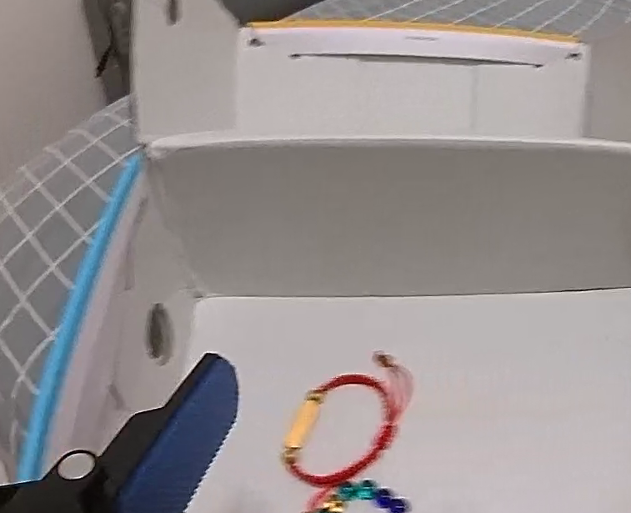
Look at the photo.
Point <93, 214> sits 15.7 inches from the camera.
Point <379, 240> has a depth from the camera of 11.5 inches.
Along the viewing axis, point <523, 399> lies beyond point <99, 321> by 2.6 inches.
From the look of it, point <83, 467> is 3.0 inches from the camera.
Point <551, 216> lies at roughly 10.6 inches from the camera.
